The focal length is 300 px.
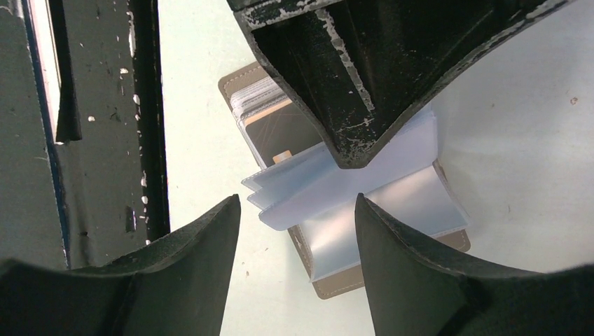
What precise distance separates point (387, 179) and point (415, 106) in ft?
0.270

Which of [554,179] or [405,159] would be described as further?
[554,179]

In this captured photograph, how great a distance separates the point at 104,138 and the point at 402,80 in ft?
0.611

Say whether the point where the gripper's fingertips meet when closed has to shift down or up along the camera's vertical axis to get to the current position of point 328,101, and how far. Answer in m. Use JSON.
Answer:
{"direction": "up", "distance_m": 0.041}

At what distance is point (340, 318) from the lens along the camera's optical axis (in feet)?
0.742

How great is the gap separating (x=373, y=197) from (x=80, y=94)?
0.191 m

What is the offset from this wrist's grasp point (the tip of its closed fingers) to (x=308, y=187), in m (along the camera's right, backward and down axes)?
(0.006, 0.000, -0.007)

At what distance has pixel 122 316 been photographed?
2.15 inches

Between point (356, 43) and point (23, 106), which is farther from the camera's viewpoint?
point (23, 106)

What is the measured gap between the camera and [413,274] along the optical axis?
75 mm

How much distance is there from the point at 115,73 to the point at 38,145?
0.071 metres

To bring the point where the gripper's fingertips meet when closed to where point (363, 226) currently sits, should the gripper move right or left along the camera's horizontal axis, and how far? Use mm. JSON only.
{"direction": "right", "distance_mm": 29}

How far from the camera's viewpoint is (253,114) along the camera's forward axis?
16.6 centimetres

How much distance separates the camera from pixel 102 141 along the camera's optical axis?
0.193 meters

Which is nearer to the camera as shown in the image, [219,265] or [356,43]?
[356,43]

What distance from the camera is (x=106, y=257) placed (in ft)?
0.712

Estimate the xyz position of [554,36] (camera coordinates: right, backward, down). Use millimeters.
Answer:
(143, -168, -74)

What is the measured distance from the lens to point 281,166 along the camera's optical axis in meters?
0.147

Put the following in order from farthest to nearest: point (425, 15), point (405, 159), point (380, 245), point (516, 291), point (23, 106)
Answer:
point (23, 106) > point (405, 159) > point (380, 245) > point (425, 15) > point (516, 291)

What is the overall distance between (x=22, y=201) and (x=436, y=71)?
0.263 m

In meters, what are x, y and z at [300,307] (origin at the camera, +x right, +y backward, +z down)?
(0.000, -0.225, 0.104)

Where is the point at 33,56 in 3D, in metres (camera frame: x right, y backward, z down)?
(-0.159, -0.179, -0.067)

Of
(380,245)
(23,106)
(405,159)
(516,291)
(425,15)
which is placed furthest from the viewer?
(23,106)

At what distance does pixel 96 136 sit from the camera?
193mm

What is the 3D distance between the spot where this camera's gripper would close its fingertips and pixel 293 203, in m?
0.005

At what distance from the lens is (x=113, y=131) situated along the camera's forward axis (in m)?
0.191

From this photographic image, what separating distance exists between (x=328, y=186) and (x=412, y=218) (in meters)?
0.062
